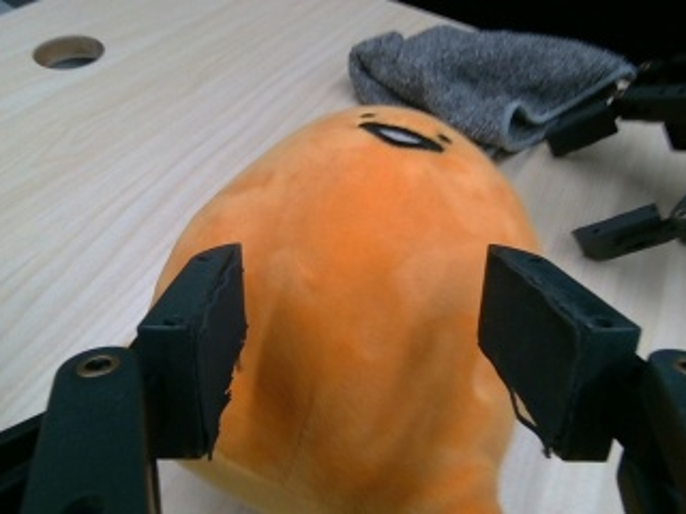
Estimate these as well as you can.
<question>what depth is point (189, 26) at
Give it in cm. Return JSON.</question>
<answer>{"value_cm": 37.4}</answer>
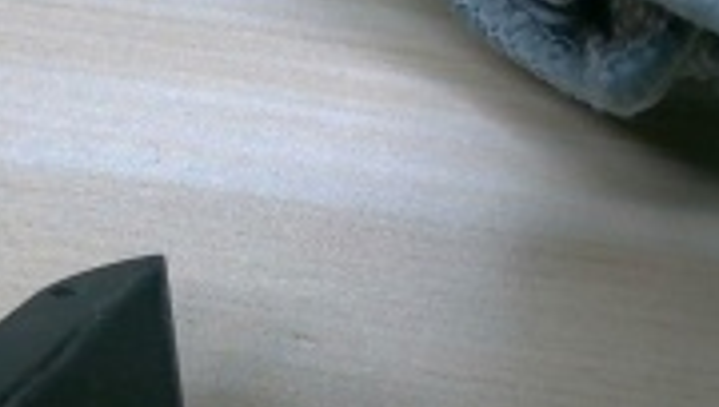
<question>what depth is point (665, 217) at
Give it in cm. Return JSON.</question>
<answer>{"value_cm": 10.9}</answer>
